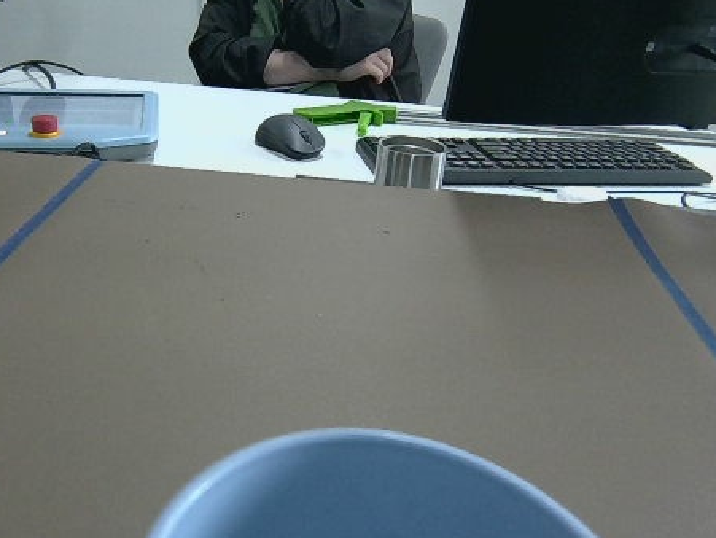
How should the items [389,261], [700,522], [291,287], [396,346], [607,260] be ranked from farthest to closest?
[607,260] → [389,261] → [291,287] → [396,346] → [700,522]

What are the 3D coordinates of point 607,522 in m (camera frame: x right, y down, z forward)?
(0.092, 0.094, 0.275)

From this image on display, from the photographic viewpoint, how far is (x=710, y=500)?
11.51 inches

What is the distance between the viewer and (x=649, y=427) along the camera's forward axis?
1.087 feet

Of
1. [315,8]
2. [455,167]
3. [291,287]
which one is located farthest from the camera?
[315,8]

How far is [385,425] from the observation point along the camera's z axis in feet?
1.025

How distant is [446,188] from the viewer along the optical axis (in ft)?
2.913

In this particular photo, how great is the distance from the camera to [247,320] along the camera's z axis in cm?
37.7

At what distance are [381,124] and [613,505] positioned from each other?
0.857m

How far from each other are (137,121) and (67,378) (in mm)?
646

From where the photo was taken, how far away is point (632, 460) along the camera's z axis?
1.015ft

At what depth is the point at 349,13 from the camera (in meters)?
1.289

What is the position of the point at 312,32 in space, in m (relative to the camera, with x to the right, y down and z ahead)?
(-0.080, -0.412, 1.289)

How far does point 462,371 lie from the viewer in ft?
1.165

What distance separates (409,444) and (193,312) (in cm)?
20.9

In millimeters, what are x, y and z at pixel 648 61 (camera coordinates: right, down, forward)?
(251, -180, 658)

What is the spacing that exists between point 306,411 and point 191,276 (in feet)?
0.448

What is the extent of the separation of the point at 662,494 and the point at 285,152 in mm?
713

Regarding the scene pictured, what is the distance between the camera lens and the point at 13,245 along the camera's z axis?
16.78 inches

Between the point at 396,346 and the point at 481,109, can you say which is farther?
the point at 481,109

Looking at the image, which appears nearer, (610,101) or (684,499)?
(684,499)

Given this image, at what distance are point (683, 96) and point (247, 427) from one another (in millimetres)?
561

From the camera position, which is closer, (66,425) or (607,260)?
(66,425)
